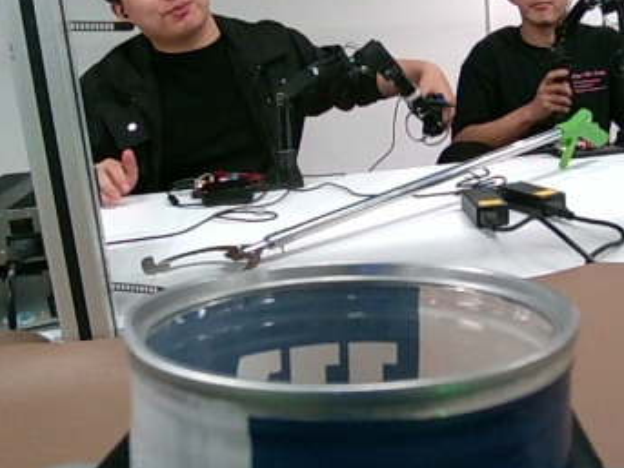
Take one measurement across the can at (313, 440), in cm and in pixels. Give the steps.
Physical span ≈ 6.6 cm
Edges: (131, 440), (570, 440)
Span in the image = 570 − 131 = 439 px
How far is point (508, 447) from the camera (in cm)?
9.4
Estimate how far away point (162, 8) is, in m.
1.359
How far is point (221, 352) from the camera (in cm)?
13.7
